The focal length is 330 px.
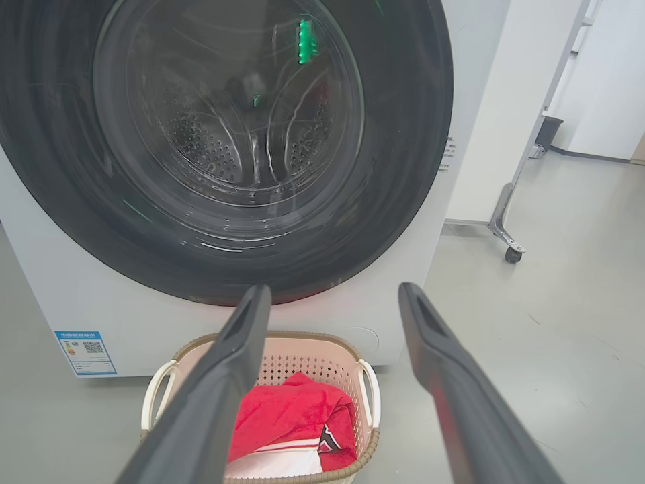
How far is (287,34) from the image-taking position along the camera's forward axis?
39.0 centimetres

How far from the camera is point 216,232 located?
45.8 centimetres

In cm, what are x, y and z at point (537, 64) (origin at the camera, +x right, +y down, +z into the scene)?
(65.8, -54.0, 98.2)

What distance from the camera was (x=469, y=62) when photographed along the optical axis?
0.403 metres

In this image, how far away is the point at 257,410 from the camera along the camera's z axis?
0.433 meters

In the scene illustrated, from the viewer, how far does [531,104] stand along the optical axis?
3.410 ft

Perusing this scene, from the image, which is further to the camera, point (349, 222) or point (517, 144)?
point (517, 144)

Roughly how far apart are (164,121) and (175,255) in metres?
0.173

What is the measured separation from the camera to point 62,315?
18.15 inches

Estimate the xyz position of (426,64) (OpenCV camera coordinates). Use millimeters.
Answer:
(119, -200, 373)

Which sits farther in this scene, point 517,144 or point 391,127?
point 517,144

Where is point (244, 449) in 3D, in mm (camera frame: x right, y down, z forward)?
(-99, 267, 406)

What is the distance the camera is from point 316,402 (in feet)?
1.519

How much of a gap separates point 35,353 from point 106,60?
500mm

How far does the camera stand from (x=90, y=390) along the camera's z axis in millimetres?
507

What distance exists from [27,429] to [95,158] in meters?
0.395

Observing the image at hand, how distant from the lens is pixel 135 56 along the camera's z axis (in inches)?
14.87

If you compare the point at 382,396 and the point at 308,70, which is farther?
the point at 382,396

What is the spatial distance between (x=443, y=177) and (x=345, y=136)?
0.506 feet

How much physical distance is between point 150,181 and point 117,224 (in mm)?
67

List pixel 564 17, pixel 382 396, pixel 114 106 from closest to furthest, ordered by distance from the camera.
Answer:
pixel 114 106
pixel 382 396
pixel 564 17

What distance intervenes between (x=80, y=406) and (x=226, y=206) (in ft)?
1.246

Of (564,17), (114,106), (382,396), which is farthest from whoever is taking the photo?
(564,17)
